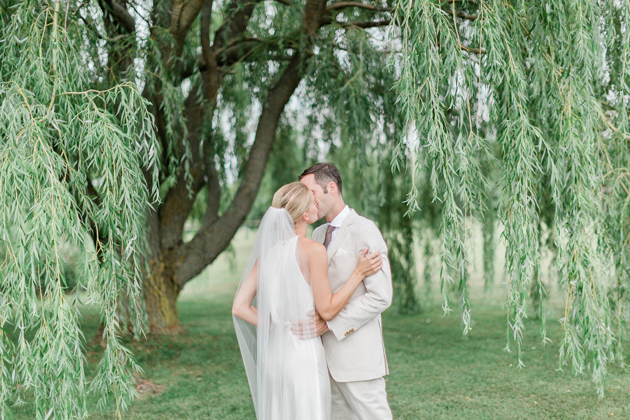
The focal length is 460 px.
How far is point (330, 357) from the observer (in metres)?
2.14

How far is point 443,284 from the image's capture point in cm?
241

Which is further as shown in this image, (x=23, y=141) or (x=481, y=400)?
(x=481, y=400)

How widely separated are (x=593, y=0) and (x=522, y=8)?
0.38 metres

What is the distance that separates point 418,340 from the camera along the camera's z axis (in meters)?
5.59

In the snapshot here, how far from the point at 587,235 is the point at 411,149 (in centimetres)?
126

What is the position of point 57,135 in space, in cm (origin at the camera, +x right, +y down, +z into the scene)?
(-153, -45, 271)

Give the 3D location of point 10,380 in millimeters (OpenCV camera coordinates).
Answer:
(-1420, 798, 2131)

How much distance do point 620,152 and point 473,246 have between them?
4.69 feet

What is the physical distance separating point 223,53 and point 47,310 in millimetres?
3306

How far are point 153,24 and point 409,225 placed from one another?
12.7 feet

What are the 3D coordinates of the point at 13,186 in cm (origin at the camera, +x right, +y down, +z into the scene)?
(-140, -11, 211)

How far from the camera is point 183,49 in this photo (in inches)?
155

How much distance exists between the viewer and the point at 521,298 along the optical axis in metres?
2.49

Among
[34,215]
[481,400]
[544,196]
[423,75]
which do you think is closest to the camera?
[34,215]

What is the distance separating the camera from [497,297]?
28.4 ft

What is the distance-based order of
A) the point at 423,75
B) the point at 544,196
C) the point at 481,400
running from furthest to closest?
the point at 544,196
the point at 481,400
the point at 423,75

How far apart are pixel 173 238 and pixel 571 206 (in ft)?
13.6

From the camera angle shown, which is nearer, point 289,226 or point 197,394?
point 289,226

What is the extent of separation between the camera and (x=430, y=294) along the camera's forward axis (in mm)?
8633

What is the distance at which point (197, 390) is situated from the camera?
395 cm

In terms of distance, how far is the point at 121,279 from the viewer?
7.91 feet

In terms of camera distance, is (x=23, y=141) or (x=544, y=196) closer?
(x=23, y=141)
